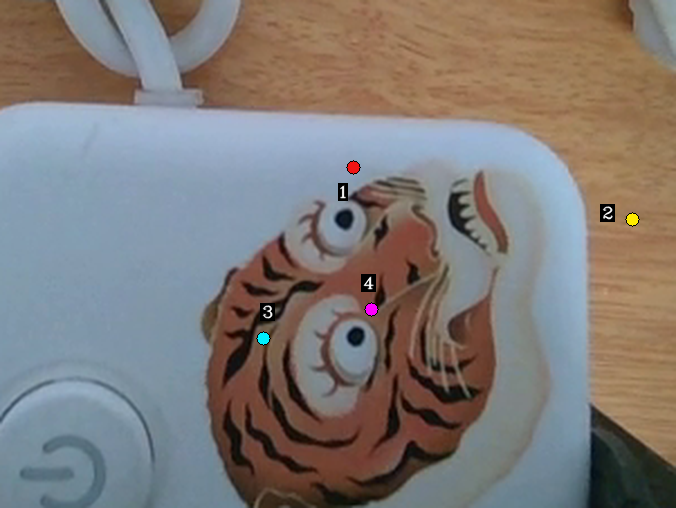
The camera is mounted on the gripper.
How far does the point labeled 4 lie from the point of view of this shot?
7.3 cm
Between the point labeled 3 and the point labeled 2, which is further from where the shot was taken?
the point labeled 2
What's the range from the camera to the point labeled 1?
7.3 cm
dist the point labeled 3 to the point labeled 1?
1.6 cm
